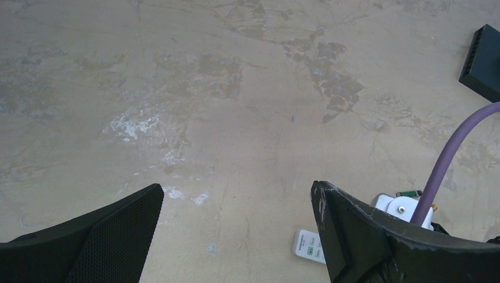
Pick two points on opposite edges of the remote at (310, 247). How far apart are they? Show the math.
Physical size ≈ 3.6 cm
Opposite edges: (307, 259), (315, 233)
Size in pixels = sqrt((315 - 307)^2 + (259 - 233)^2) = 27 px
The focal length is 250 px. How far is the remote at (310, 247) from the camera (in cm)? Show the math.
Distance = focal length * physical size / size in pixels = 250 * 3.6 / 27 = 33.3 cm
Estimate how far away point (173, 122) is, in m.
0.383
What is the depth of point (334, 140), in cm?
42.4
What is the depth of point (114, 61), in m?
0.395
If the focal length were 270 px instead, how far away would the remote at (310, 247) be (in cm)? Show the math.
Distance = focal length * physical size / size in pixels = 270 * 3.6 / 27 = 36.0 cm
